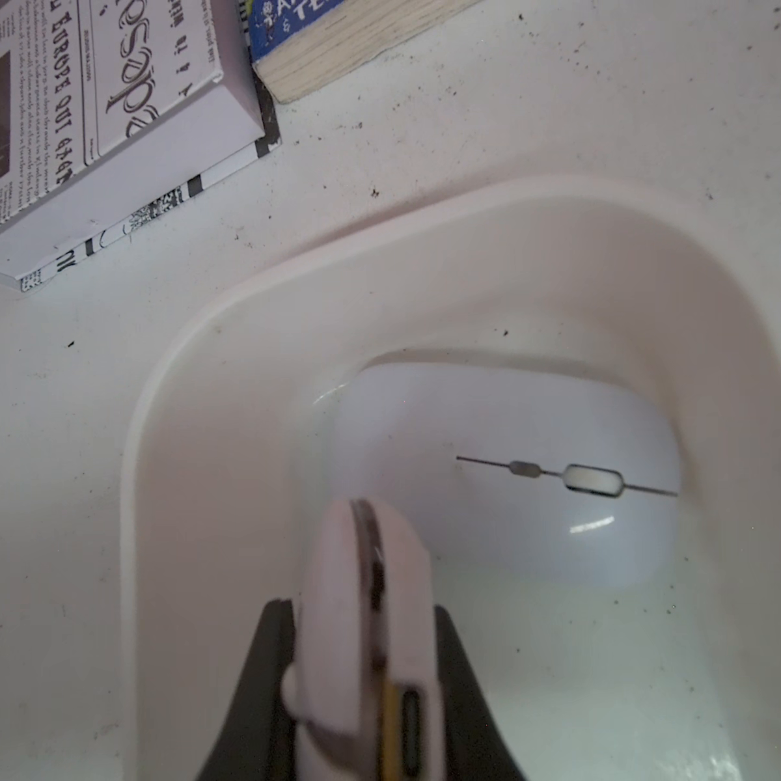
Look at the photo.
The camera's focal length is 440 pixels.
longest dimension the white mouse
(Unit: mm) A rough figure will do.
107

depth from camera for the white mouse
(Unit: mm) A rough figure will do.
124

